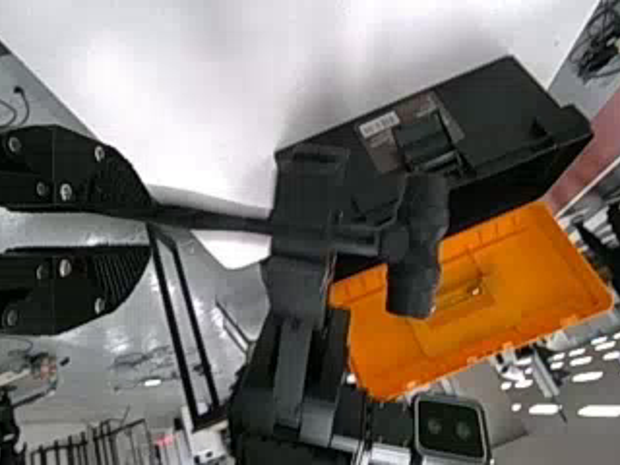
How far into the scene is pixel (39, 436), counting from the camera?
I'd estimate 477.9 centimeters.
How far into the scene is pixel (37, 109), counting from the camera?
I'd estimate 117.8 centimeters.
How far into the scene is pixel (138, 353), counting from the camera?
I'd estimate 372.6 centimeters.
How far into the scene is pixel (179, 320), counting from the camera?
I'd estimate 334.6 centimeters.
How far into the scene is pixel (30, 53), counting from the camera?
I'd estimate 30.8 centimeters.
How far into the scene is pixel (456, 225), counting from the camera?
I'd estimate 62.9 centimeters.
